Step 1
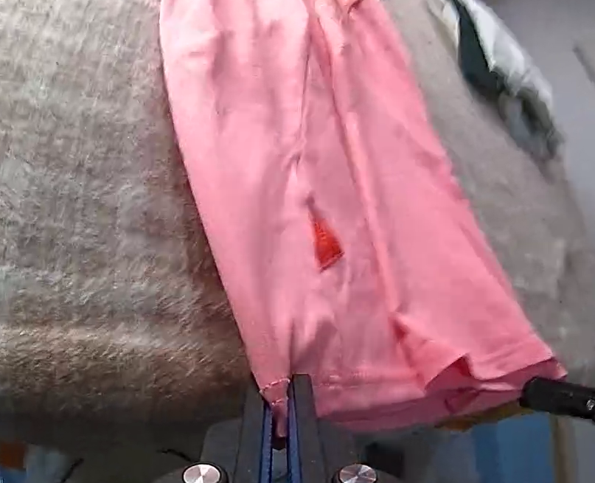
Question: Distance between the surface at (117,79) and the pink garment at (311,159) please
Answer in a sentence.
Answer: From the surface at (117,79) to the pink garment at (311,159) it is 10.3 cm.

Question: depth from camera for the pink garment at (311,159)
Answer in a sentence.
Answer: Along the camera's viewing axis, the pink garment at (311,159) is 22.9 cm out.

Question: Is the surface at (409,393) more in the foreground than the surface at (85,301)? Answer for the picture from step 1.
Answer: no

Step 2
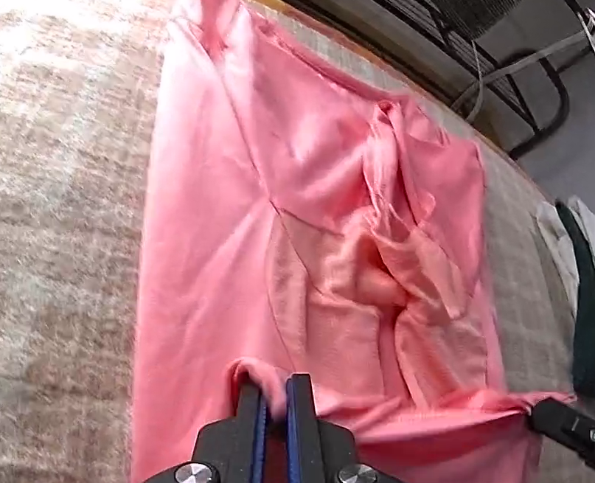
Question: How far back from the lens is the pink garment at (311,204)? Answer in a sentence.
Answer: The pink garment at (311,204) lies at roughly 21.7 cm from the camera.

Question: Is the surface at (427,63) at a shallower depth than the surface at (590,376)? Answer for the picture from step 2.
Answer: no

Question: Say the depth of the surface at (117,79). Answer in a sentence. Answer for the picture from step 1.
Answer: The surface at (117,79) is at a depth of 18.9 cm.

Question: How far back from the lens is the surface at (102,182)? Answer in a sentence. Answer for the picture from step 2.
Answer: The surface at (102,182) sits 17.2 cm from the camera.

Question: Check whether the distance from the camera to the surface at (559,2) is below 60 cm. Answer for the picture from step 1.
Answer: no

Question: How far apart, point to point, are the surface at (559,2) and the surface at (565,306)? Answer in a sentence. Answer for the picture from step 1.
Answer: The surface at (559,2) and the surface at (565,306) sit about 142.4 cm from each other.

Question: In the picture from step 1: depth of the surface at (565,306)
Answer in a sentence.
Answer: The distance from the camera to the surface at (565,306) comes out to 45.2 cm.

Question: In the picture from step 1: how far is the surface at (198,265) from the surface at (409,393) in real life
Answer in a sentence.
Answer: The straight-line distance between the surface at (409,393) and the surface at (198,265) is 10.8 cm.

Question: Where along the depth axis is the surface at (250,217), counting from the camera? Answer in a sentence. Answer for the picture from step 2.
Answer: The surface at (250,217) sits 19.5 cm from the camera.

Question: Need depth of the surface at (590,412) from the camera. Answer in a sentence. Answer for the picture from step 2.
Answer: The distance between the lens and the surface at (590,412) is 36.5 cm.

